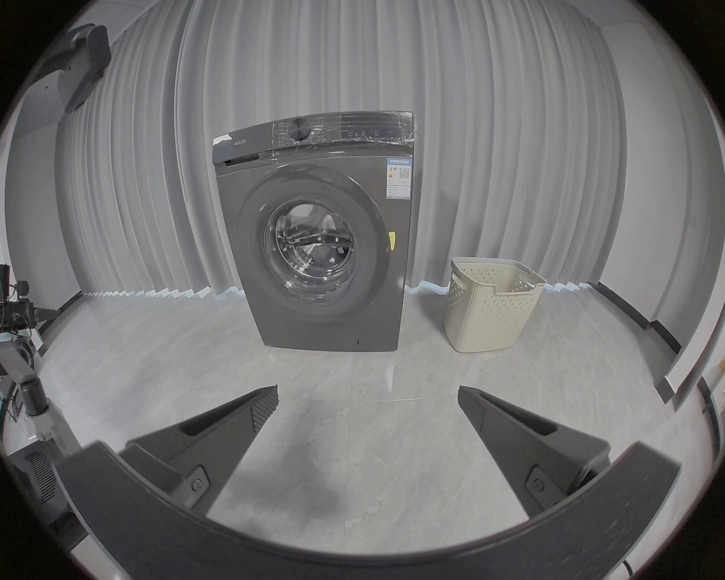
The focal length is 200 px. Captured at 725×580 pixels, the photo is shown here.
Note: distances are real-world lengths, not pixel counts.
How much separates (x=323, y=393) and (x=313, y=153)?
0.753 meters

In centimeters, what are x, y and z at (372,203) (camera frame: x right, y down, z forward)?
(2.4, -23.8, 51.4)

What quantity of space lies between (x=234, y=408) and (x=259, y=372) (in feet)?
2.583

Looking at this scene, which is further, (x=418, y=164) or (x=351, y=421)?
(x=418, y=164)

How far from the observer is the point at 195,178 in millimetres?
856

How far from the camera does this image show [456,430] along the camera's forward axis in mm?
496

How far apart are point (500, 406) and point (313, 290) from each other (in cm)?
64.0

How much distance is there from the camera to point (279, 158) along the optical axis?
1.457 feet

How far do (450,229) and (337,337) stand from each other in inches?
35.56

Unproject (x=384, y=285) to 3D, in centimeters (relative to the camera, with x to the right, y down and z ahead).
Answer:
(6.9, -1.2, 63.8)

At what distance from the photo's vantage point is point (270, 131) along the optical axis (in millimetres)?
407

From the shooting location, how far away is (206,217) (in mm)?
1006

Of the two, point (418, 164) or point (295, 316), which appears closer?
point (295, 316)

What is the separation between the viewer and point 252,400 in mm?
79

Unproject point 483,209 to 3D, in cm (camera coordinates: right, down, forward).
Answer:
(71.9, -47.8, 101.3)

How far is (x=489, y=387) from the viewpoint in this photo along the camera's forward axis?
0.618 m

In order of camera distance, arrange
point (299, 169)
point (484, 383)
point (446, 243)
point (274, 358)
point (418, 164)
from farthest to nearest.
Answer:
point (446, 243) → point (418, 164) → point (274, 358) → point (484, 383) → point (299, 169)

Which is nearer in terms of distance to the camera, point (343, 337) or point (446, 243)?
point (343, 337)

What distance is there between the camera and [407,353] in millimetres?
802

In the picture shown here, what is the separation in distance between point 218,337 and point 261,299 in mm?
470

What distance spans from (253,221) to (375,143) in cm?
42.2

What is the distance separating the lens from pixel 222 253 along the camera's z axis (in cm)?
115.6

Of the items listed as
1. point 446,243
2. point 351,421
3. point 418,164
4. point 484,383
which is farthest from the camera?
point 446,243
